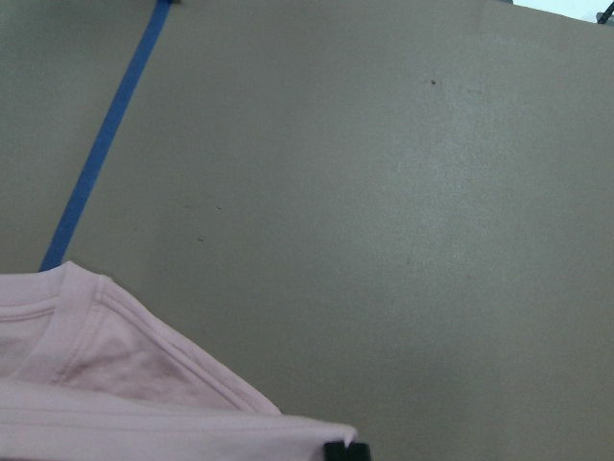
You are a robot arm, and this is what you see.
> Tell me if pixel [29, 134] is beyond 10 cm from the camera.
yes
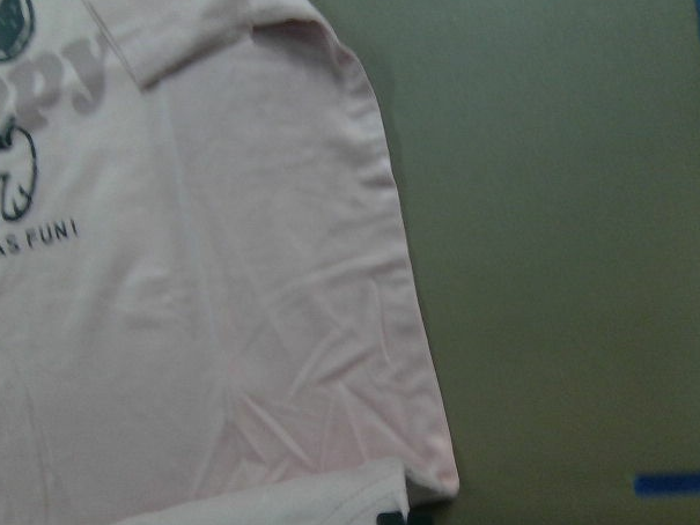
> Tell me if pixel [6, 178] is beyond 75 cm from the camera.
no
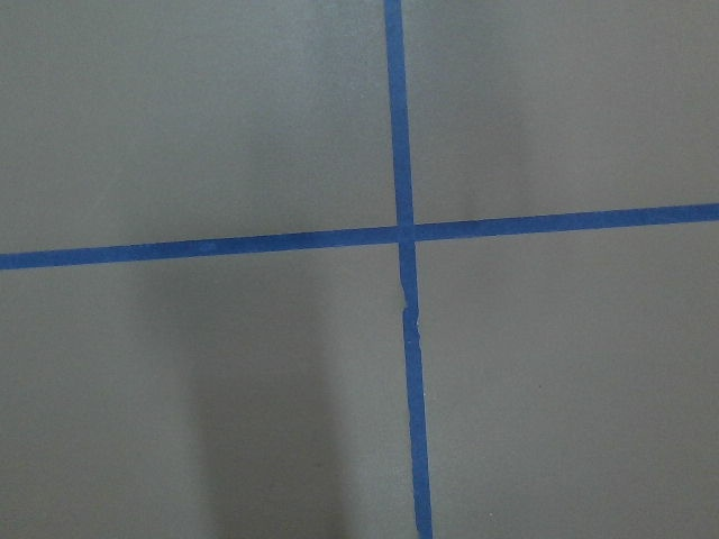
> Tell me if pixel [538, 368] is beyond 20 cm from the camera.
yes
